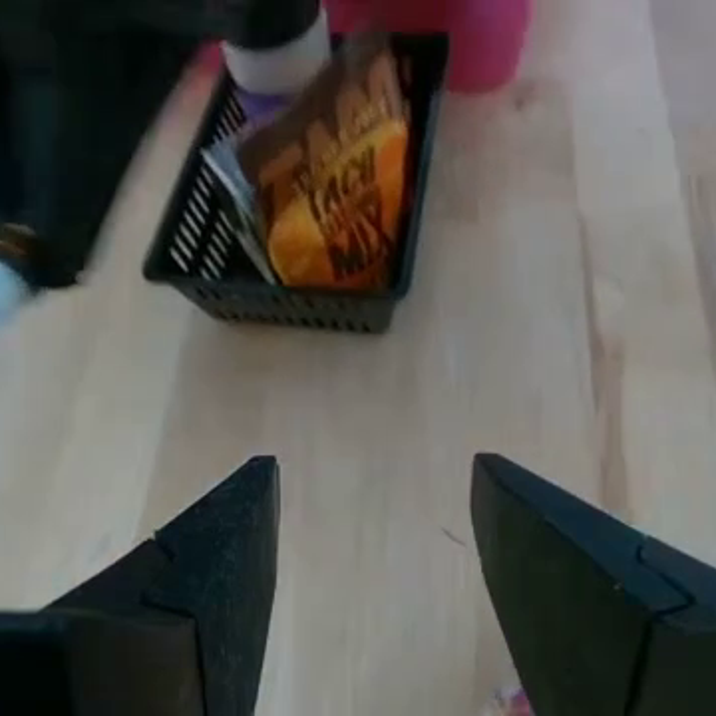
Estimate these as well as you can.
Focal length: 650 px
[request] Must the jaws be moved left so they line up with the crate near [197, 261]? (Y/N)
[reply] Y
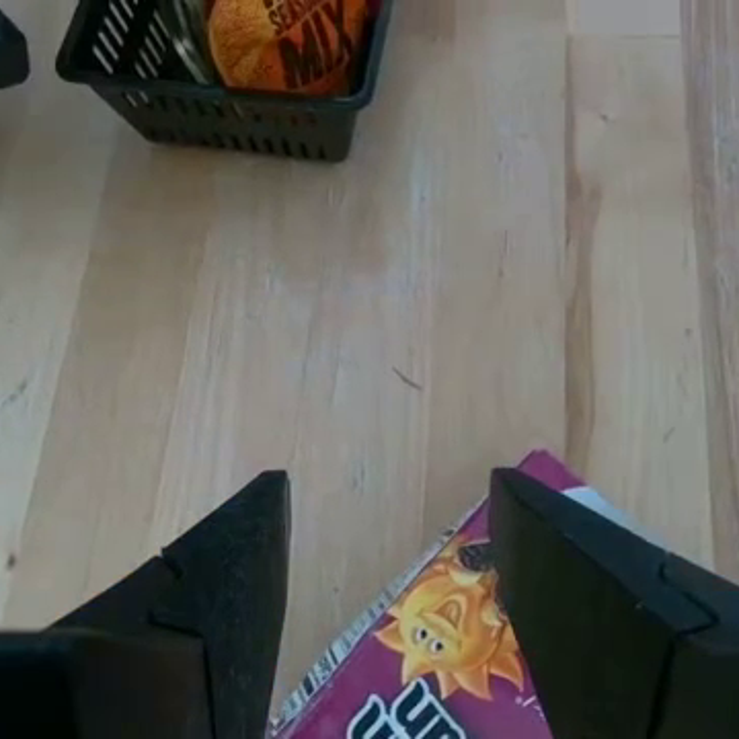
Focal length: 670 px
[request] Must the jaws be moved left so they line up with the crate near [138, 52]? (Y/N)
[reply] Y
